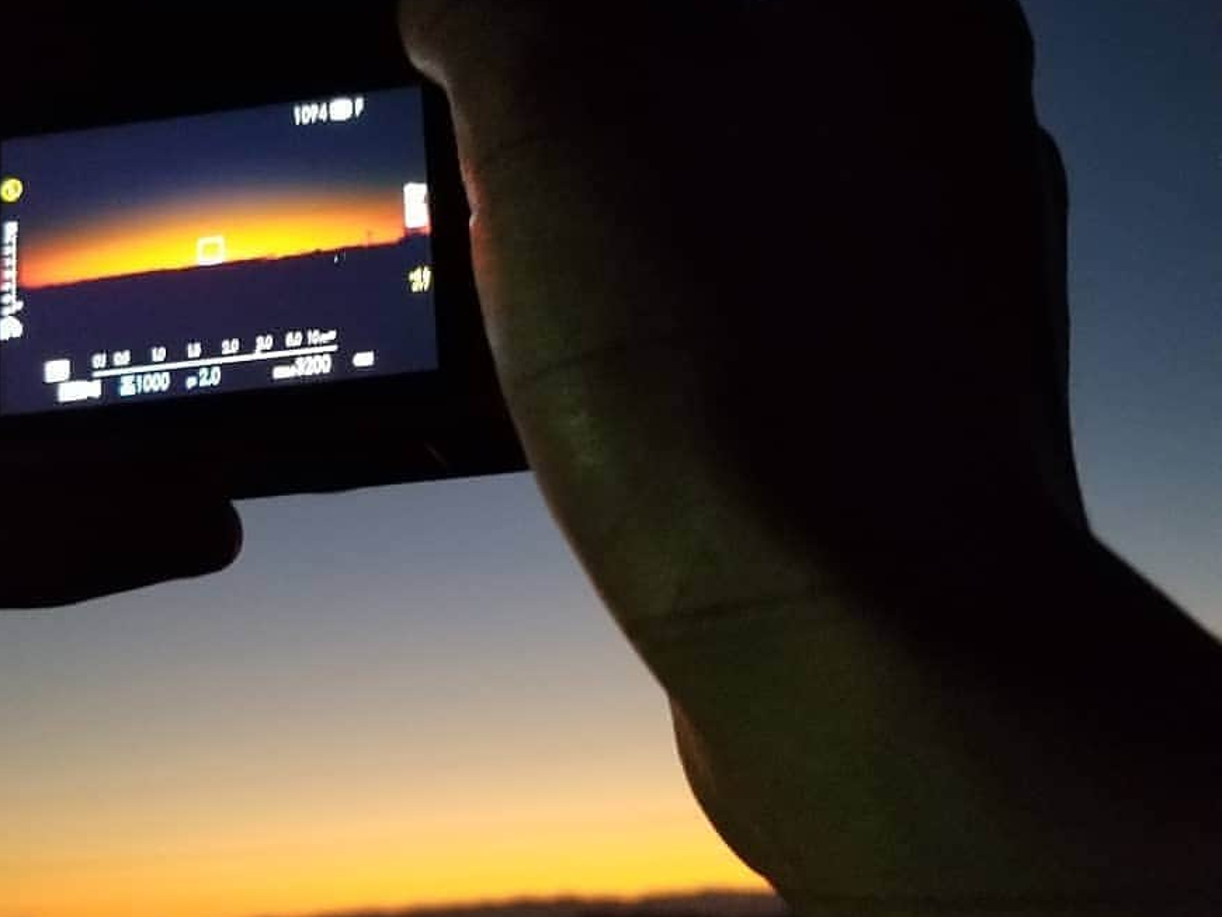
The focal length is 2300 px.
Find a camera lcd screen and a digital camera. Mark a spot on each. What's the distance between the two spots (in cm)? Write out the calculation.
Camera lcd screen: pixel (215, 254), depth ≈ 33.3 cm
Digital camera: pixel (218, 250), depth ≈ 33.3 cm
Gap in the image plane ≈ 0.1 cm
Depth gap = 33.3 − 33.3 = 0.0 cm
Straight-line distance = √(gap in the image plane² + depth gap²) = √(0.1² + 0.0²) = 0.1 cm
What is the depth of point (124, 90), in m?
0.340
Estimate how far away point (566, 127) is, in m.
0.308
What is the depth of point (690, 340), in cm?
29.6
